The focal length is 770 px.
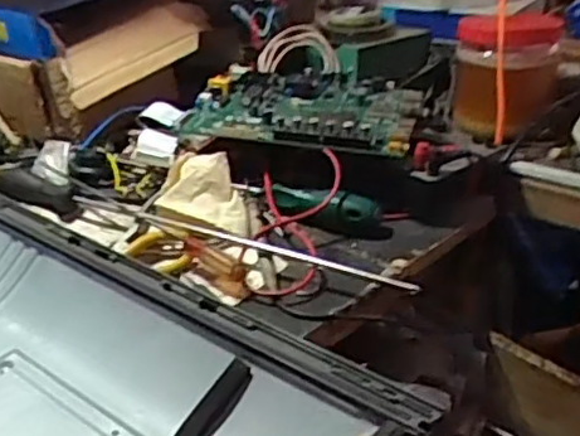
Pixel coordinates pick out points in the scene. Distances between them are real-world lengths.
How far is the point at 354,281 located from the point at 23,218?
0.804 feet

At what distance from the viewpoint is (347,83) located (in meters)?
0.762

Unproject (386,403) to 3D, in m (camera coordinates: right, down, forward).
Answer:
(0.047, 0.090, 0.374)

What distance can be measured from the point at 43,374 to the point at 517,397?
14.21 inches

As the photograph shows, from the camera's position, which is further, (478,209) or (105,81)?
(105,81)

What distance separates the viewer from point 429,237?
60.4 cm

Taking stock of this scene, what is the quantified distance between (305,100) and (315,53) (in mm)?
108

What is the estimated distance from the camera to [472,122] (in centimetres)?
72.0

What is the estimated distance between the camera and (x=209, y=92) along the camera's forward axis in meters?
0.704

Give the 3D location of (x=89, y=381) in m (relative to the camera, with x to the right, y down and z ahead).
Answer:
(-0.117, 0.095, 0.444)

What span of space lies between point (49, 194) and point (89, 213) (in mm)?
37

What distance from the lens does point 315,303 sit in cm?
52.5

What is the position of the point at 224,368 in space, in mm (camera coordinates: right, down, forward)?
(-36, 83, 420)

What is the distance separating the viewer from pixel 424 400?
0.369 meters

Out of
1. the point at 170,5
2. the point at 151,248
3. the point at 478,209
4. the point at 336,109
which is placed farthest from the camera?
the point at 170,5

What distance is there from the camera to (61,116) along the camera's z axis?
0.720 metres

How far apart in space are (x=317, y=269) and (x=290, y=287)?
0.077 feet

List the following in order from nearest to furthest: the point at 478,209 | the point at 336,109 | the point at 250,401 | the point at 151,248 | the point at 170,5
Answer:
the point at 250,401, the point at 151,248, the point at 478,209, the point at 336,109, the point at 170,5

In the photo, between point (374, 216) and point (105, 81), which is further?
point (105, 81)

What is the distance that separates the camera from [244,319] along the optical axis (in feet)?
1.421

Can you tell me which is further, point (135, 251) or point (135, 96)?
point (135, 96)

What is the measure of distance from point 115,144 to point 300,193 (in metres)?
0.236

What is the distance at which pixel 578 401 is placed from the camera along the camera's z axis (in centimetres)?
57.2
